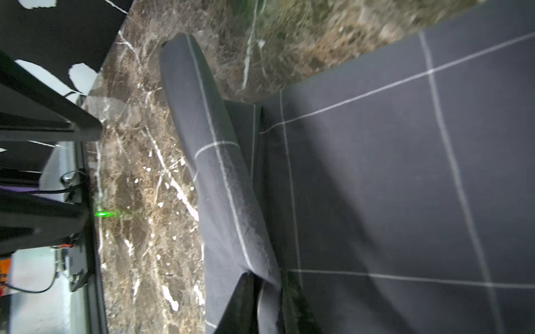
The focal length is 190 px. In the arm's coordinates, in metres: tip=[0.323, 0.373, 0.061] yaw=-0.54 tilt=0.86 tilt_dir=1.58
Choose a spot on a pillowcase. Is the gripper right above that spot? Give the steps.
Pillowcase: at (376, 188)
Going straight down, the gripper lands at: (290, 265)
Gap right in the image ≈ 0.053 m
Gap up in the image ≈ 0.041 m
Image right, in the arm's axes = (cos(yaw), sin(yaw)) = (cos(-0.54), sin(-0.54)) = (0.858, -0.514)
Image up, in the arm's axes = (-sin(yaw), cos(yaw)) = (0.514, 0.858)
Move = gap right · image right + gap up · image up = 0.053 · (0.858, -0.514) + 0.041 · (0.514, 0.858) = (0.067, 0.008) m
Goal = tip + move = (0.323, 0.373) + (0.067, 0.008) = (0.390, 0.381) m
Distance to move = √(0.067² + 0.008²) = 0.067 m
Lined up (within 0.02 m)? 0.067 ≥ 0.02, so no
